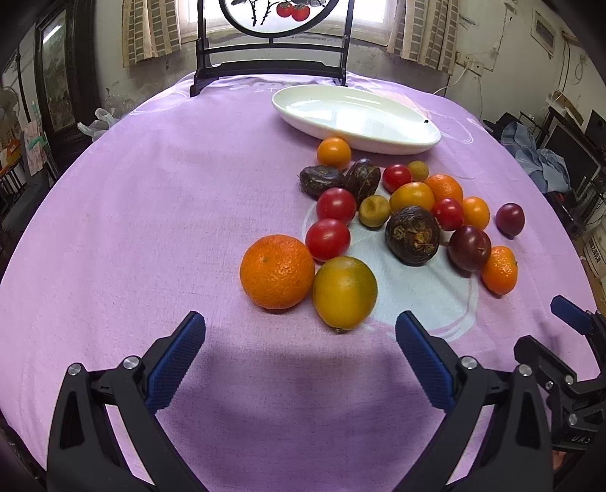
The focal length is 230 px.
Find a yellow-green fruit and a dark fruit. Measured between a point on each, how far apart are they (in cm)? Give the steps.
Yellow-green fruit: pixel (344, 294), depth ≈ 11.7 cm
Dark fruit: pixel (470, 245), depth ≈ 14.5 cm
Difference across the image ≈ 11.2 cm
Depth difference = 14.5 − 11.7 = 2.8 cm
Distance = √(difference across the image² + depth difference²) = √(11.2² + 2.8²) = 11.5 cm
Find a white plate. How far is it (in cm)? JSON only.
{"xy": [373, 123], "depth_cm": 31.2}
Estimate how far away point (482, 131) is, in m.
0.403
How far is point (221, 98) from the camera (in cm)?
35.7
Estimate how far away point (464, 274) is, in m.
0.164
